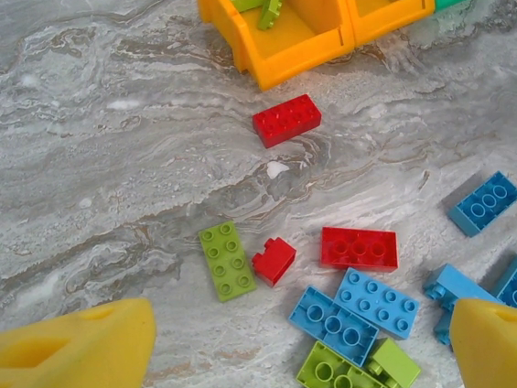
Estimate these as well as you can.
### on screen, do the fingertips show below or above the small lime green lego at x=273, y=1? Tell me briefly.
The fingertips appear below the small lime green lego at x=273, y=1 in the photo.

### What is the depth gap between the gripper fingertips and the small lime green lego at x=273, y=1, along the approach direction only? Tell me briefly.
Close to 39.9 cm.

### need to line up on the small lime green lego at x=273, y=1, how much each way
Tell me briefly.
Approximately 3.4 cm to the left and 8.5 cm up.

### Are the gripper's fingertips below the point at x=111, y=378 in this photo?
No.

